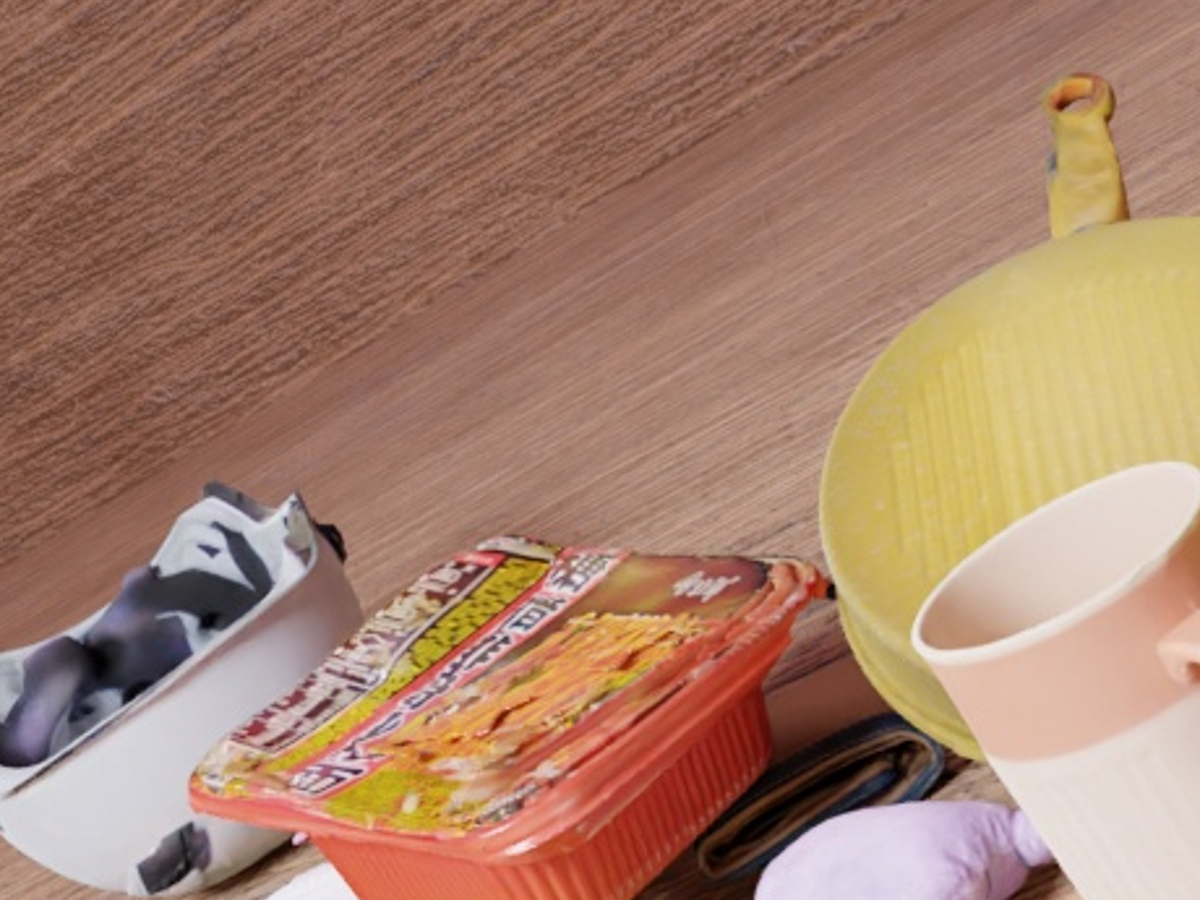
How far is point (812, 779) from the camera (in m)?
0.82
